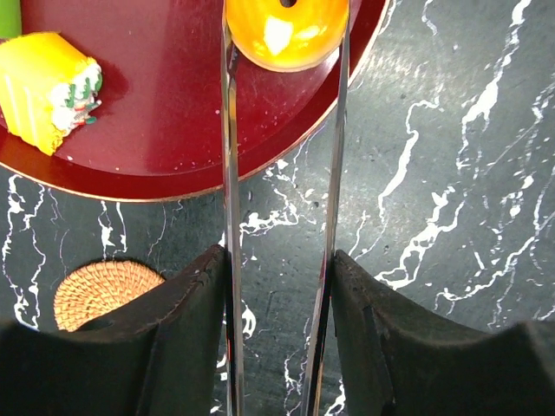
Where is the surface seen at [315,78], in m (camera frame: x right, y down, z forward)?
(0.023, -0.079, 0.230)

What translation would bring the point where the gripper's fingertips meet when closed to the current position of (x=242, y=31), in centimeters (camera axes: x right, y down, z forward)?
(-1.5, -9.2, 0.7)

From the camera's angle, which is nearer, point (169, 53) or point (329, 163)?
point (169, 53)

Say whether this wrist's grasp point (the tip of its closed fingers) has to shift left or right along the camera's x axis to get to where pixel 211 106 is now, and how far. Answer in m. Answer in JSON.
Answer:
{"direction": "left", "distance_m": 0.042}

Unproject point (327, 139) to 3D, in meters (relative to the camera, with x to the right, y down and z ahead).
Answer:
(0.033, -0.045, 0.249)

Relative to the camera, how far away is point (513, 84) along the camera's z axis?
9.26 inches

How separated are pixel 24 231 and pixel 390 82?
0.906ft

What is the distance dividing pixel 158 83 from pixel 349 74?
117 mm

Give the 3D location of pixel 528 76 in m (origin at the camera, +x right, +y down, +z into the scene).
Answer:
(0.160, -0.084, 0.234)

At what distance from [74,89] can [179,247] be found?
12.5cm

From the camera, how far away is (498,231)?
27.2 centimetres

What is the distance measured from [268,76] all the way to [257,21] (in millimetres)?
80

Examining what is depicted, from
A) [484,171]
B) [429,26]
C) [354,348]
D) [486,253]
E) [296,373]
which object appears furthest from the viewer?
[296,373]

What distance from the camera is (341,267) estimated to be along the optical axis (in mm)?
121

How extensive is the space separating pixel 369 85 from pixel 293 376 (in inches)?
9.58

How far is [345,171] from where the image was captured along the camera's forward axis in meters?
0.256

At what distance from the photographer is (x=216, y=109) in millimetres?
238

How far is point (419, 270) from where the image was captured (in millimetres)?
284

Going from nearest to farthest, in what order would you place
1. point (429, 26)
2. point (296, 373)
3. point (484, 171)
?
point (429, 26) → point (484, 171) → point (296, 373)

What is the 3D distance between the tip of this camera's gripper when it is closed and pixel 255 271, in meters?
0.140

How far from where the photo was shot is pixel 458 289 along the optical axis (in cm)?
29.0

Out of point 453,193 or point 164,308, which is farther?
point 453,193

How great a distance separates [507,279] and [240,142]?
0.230m

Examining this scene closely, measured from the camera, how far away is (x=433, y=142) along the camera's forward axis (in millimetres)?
249

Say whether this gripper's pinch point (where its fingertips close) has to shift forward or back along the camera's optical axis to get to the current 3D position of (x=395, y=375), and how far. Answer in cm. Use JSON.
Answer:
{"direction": "back", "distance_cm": 8.5}

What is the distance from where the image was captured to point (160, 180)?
0.248m
